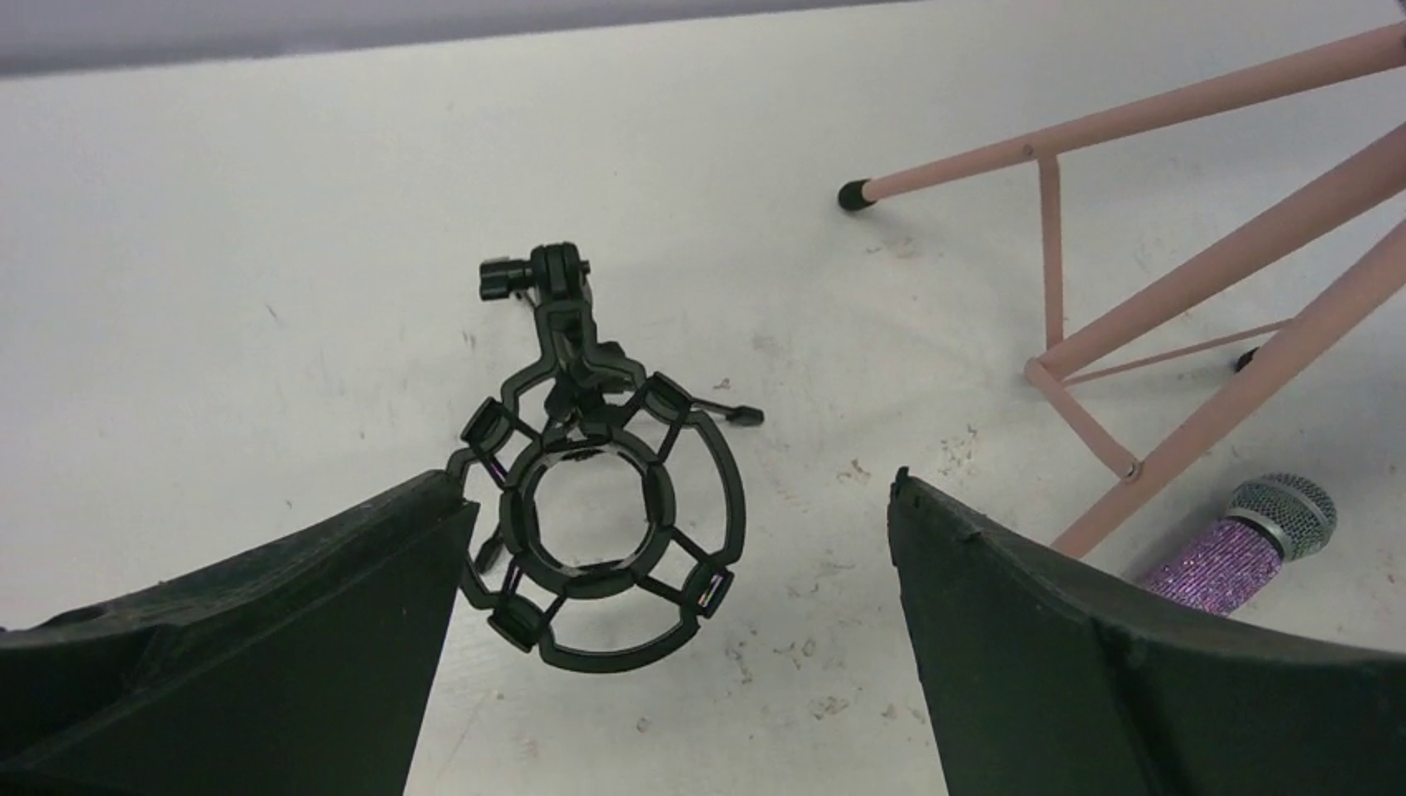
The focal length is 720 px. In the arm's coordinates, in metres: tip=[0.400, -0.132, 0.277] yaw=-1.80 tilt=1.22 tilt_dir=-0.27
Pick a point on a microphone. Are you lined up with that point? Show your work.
Microphone: at (1275, 523)
Going straight down, the gripper lands at: (654, 539)
Offset right in the picture ≈ 0.364 m
Offset up in the picture ≈ 0.040 m
Picture right, in the arm's axes = (cos(yaw), sin(yaw)) = (cos(-1.80), sin(-1.80)) = (-0.227, -0.974)
Picture up, in the arm's axes = (-sin(yaw), cos(yaw)) = (0.974, -0.227)
Move = offset right × picture right + offset up × picture up = 0.364 × (-0.227, -0.974) + 0.040 × (0.974, -0.227) = (-0.044, -0.364) m
Target = tip + move = (0.400, -0.132) + (-0.044, -0.364) = (0.356, -0.496) m
Distance to move = √((-0.044)² + (-0.364)²) = 0.367 m
Lined up (within 0.02 m)? 0.367 ≥ 0.02, so no
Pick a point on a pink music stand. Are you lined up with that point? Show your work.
Pink music stand: at (1363, 181)
Going straight down, the gripper lands at: (654, 539)
Offset right in the picture ≈ 0.236 m
Offset up in the picture ≈ 0.122 m
Picture right, in the arm's axes = (cos(yaw), sin(yaw)) = (cos(-1.80), sin(-1.80)) = (-0.227, -0.974)
Picture up, in the arm's axes = (-sin(yaw), cos(yaw)) = (0.974, -0.227)
Move = offset right × picture right + offset up × picture up = 0.236 × (-0.227, -0.974) + 0.122 × (0.974, -0.227) = (0.065, -0.258) m
Target = tip + move = (0.400, -0.132) + (0.065, -0.258) = (0.465, -0.390) m
Distance to move = √(0.065² + (-0.258)²) = 0.266 m
Lined up (within 0.02 m)? 0.266 ≥ 0.02, so no
